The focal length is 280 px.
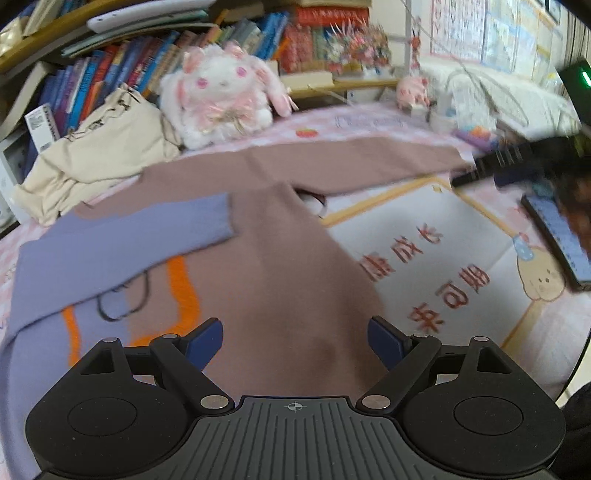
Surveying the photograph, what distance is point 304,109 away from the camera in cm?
52.5

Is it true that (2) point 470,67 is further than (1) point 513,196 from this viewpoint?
Yes

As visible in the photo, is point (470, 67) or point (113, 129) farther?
point (470, 67)

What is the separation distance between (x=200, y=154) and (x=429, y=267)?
1.091 ft

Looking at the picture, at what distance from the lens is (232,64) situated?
0.341 meters

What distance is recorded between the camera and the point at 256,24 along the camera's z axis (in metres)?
0.420

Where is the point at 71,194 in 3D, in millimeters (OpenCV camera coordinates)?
(-373, -101, 337)

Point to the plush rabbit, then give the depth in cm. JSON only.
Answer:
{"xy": [221, 92], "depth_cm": 35.9}

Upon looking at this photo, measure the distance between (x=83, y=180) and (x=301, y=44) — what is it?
511 mm

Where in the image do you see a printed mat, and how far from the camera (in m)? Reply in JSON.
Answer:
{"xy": [443, 258], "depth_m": 0.228}

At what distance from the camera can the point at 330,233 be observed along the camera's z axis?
0.258m

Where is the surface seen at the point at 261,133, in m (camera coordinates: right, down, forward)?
(-0.059, -0.208, 0.439)

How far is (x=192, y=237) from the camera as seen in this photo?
24.8 cm

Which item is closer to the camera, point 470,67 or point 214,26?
point 214,26

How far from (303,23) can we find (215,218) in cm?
50.8

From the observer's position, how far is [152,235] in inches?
10.06

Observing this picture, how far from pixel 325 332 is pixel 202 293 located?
100 millimetres

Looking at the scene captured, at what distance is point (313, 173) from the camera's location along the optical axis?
31.8 cm

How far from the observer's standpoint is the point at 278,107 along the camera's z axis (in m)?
0.437
